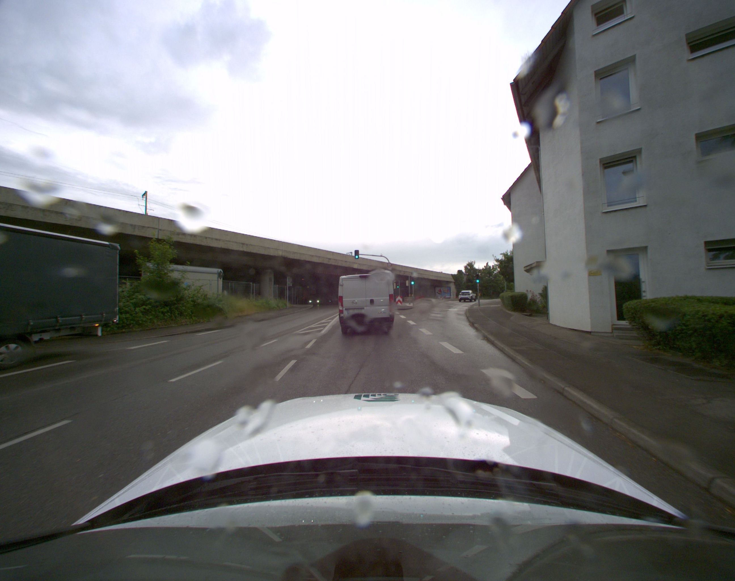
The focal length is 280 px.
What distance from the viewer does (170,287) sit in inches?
542

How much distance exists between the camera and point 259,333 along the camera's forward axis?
37.3ft

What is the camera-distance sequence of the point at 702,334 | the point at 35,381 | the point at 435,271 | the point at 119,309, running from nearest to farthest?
the point at 702,334, the point at 35,381, the point at 119,309, the point at 435,271

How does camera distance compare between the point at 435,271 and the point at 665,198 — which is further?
the point at 435,271

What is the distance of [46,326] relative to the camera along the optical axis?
6.94 metres

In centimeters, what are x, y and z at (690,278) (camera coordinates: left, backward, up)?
(-816, -705, 27)

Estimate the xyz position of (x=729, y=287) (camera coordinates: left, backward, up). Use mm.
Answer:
(-8683, -6689, 38)

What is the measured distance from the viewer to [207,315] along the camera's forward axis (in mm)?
15507

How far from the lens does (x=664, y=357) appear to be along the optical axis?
5349 millimetres

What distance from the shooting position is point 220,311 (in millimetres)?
16594

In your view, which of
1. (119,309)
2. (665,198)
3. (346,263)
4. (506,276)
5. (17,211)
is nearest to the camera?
(665,198)

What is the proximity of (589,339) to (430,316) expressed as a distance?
396 inches

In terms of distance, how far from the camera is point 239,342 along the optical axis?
30.0ft

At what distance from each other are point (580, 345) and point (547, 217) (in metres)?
6.36

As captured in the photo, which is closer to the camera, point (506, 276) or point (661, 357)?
point (661, 357)

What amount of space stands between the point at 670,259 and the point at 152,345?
15422mm

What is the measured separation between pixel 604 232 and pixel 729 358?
15.2 feet

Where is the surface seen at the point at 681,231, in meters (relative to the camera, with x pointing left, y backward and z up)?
(-8.08, -7.19, 1.48)

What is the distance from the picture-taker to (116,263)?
28.6 feet

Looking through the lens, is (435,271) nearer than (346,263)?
No

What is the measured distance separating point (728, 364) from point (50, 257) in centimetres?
1439

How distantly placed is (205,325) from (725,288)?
18.5m

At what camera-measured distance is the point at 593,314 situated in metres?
8.20
